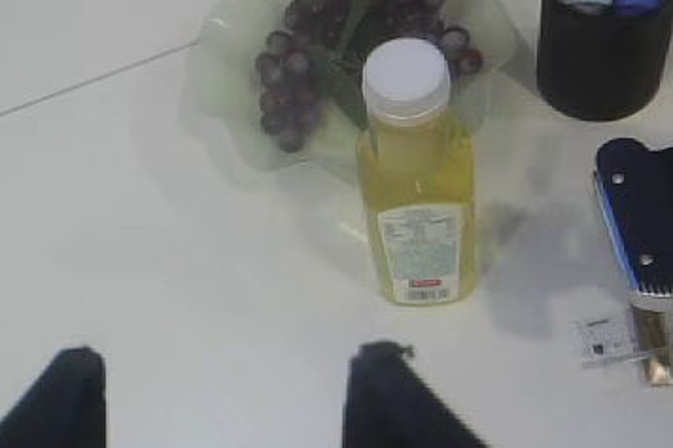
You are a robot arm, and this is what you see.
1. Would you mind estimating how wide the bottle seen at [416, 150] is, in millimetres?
57
